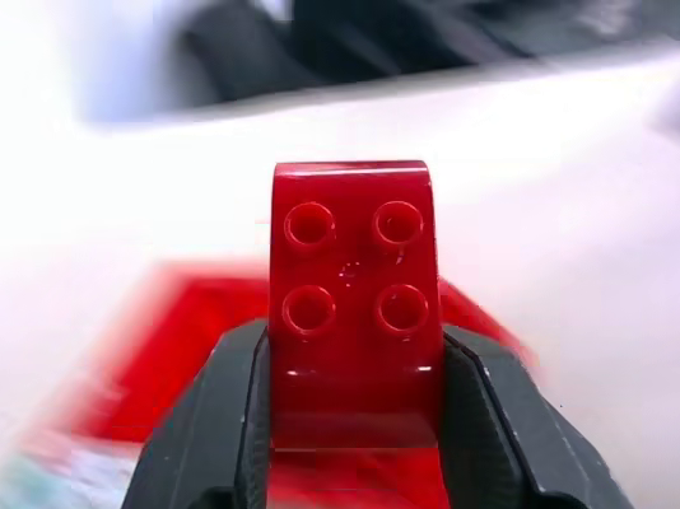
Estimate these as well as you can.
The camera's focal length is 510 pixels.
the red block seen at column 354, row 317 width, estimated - 29 mm
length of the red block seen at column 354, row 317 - 51 mm
